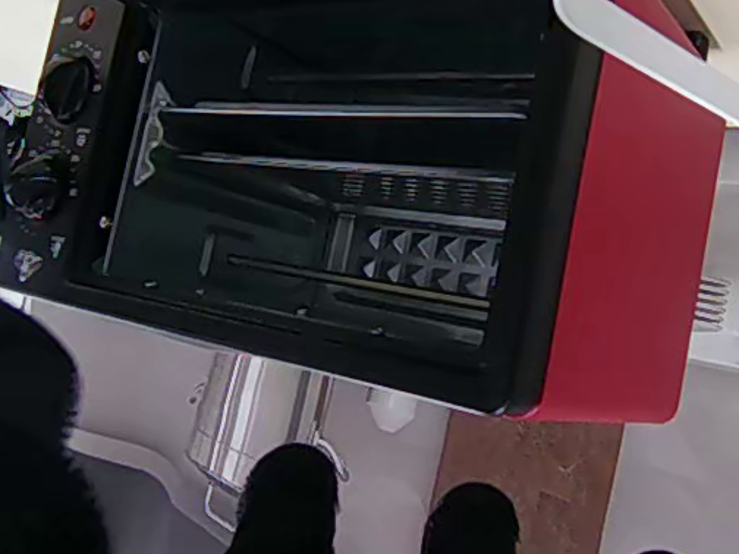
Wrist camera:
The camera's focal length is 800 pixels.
Question: Looking at this photo, what's the depth of the spot at pixel (538, 352)?
(A) 15.1 cm
(B) 25.7 cm
Answer: B

Question: Tell me the distance between the spot at pixel (604, 525) and the spot at pixel (620, 161).
(A) 35.5 cm
(B) 165.8 cm
(C) 16.4 cm
(D) 76.7 cm
Answer: A

Question: Please report the distance between the lens and the spot at pixel (166, 9).
(A) 42.6 cm
(B) 22.3 cm
Answer: A

